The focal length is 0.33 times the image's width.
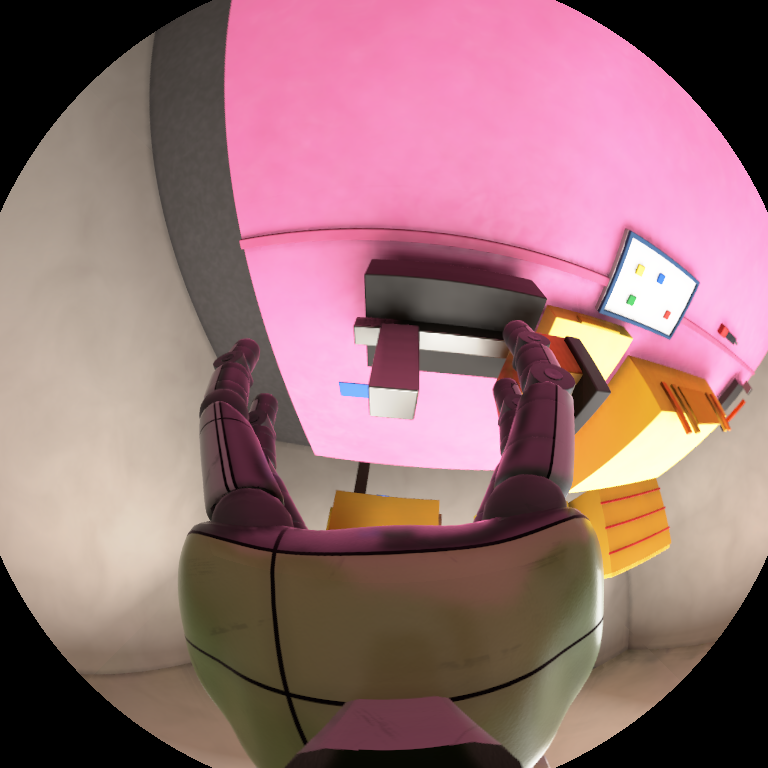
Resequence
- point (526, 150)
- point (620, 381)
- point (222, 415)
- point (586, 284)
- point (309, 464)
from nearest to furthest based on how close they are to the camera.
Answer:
point (222, 415)
point (526, 150)
point (586, 284)
point (620, 381)
point (309, 464)

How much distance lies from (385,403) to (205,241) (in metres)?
1.386

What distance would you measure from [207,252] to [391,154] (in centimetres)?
129.4

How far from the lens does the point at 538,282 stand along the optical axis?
0.282 meters

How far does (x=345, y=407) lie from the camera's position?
0.530 m

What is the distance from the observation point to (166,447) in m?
1.079

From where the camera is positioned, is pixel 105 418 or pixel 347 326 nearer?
pixel 347 326

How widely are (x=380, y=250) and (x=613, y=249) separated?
0.332 m

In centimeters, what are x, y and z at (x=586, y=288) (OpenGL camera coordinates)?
(29.5, 13.9, -26.8)

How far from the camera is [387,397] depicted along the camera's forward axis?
7.94 inches

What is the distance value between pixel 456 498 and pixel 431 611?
2290mm

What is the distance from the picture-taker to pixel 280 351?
1.411 ft

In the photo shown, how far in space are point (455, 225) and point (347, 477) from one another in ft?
7.151

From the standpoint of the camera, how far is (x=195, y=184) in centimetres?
69.3

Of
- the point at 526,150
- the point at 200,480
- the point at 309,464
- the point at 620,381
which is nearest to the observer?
the point at 526,150

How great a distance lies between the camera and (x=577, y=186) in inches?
6.79

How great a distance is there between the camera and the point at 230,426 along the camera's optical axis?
61 mm

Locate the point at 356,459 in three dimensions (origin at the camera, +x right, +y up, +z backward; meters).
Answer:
(-0.080, -0.220, -0.713)

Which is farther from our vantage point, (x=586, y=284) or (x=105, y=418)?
(x=105, y=418)

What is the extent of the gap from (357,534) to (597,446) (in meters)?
0.600

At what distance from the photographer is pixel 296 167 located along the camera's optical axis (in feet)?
0.681

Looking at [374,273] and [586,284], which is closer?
[374,273]

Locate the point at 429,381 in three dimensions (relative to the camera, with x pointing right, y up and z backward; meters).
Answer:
(0.081, 0.004, -0.446)
